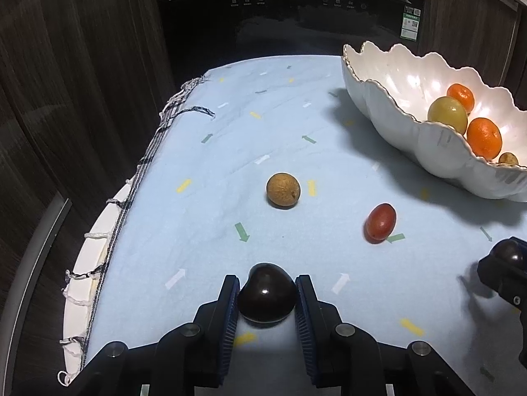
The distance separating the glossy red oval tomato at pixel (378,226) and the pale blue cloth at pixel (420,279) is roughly 0.043 m.
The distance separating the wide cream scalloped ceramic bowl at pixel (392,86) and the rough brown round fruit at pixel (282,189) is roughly 0.243 m.
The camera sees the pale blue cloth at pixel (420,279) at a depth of 0.134 m.
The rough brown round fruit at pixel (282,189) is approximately 0.022 m in width.
